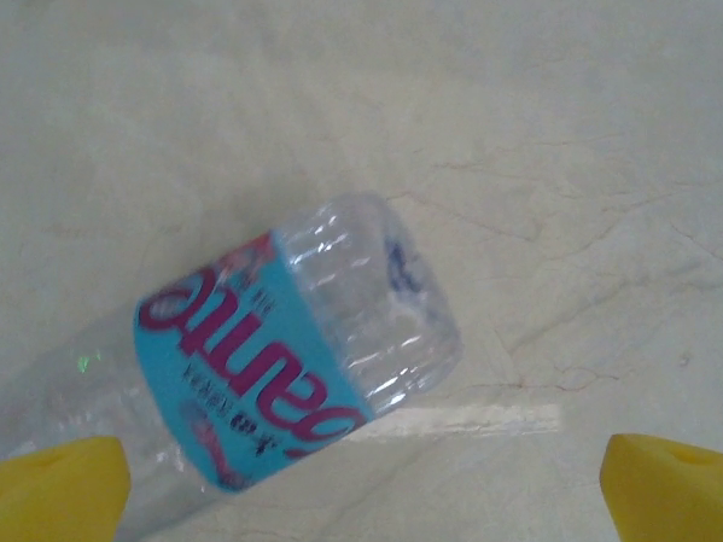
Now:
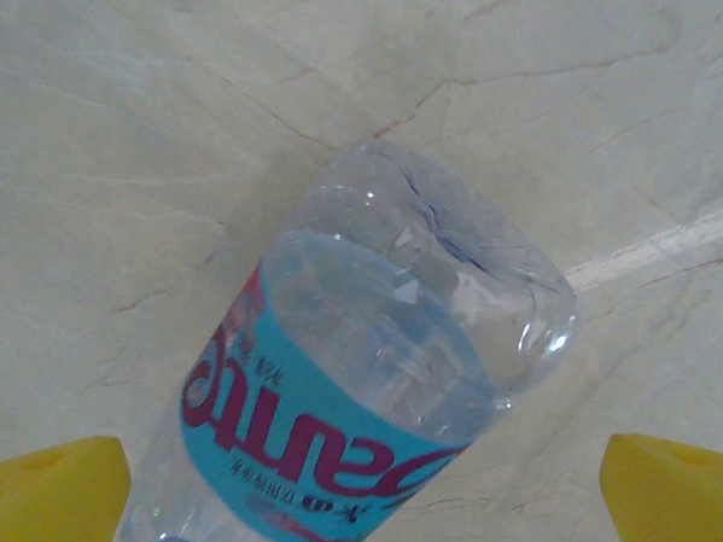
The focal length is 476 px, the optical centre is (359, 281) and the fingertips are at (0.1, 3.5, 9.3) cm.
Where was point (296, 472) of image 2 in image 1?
[244, 389]
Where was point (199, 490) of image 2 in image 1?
[131, 389]
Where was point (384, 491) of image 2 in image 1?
[299, 431]
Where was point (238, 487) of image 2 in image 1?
[180, 392]
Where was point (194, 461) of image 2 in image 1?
[140, 362]
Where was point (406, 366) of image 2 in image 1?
[363, 329]
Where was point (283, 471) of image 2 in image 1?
[233, 385]
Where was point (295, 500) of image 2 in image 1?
[228, 414]
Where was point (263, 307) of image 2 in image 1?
[273, 258]
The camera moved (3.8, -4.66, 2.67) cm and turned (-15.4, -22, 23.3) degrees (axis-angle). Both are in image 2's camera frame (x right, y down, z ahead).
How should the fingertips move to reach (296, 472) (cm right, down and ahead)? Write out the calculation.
Match in image 1: (244, 389)
Lens distortion: small
Corrected for the turn = (244, 389) rotated by (15.4, 22, -23.3) degrees = (451, 259)
Disparity in y = 259 − 472 = -213 px
Pixels from centre = 259 − 281 = -22 px
Depth = (focal length × move down − pixels from centre × move ahead) ÷ disparity = (476 × (-4.66) − (-22) × 2.67) ÷ (-213) = (-2218.16 − (-58.74)) ÷ (-213) = -2159.42 ÷ (-213) = 10.1 cm
Right of the camera = (x − centre x) × depth ÷ focal length = (296 − 359) × 10.1 ÷ 476 = -1.3 cm
Down from the camera = (y − centre y) × depth ÷ focal length = (472 − 281) × 10.1 ÷ 476 = 4.1 cm
Offset = (right, down, depth) − fingertips = (-1.3, 4.1, 10.1) − (0.1, 3.5, 9.3) = (-1.4, 0.6, 0.8) cm
Would the fingertips close on that exact spot? yes
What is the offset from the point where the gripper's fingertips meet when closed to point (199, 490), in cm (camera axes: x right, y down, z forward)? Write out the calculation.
Match in image 1: (131, 389)
Lens distortion: small
Corrected for the turn = (131, 389) rotated by (15.4, 22, -23.3) degrees = (358, 294)
Disparity in y = 294 − 490 = -196 px
Pixels from centre = 294 − 281 = 13 px
Depth = (focal length × move down − pixels from centre × move ahead) ÷ disparity = (476 × (-4.66) − 13 × 2.67) ÷ (-196) = (-2218.16 − 34.71) ÷ (-196) = -2252.87 ÷ (-196) = 11.5 cm
Right of the camera = (x − centre x) × depth ÷ focal length = (199 − 359) × 11.5 ÷ 476 = -3.9 cm
Down from the camera = (y − centre y) × depth ÷ focal length = (490 − 281) × 11.5 ÷ 476 = 5.0 cm
Offset = (right, down, depth) − fingertips = (-3.9, 5.0, 11.5) − (0.1, 3.5, 9.3) = (-4.0, 1.5, 2.2) cm
Would the fingertips close on that exact spot? no
